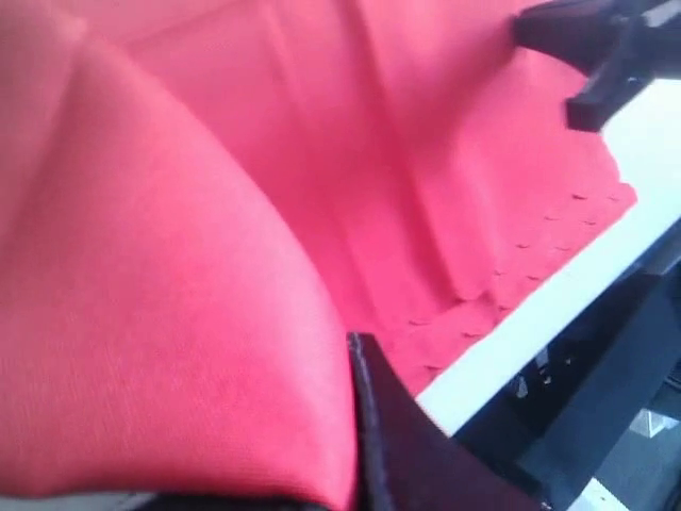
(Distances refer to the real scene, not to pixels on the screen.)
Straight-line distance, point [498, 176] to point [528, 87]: 2.6 inches.
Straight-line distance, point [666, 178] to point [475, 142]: 10.0 inches.
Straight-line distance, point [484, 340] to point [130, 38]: 12.0 inches.
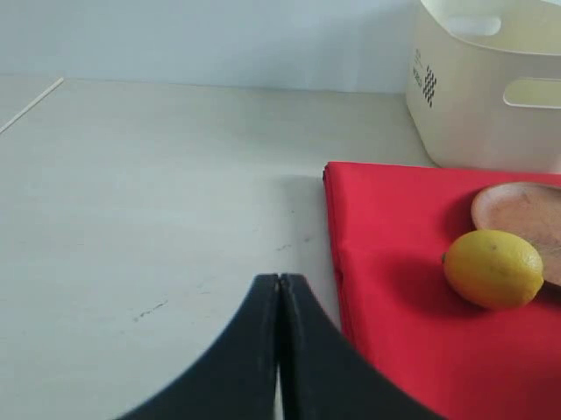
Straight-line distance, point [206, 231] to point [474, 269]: 9.0 inches.
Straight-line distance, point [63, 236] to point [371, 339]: 11.1 inches.
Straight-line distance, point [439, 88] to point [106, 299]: 14.9 inches.
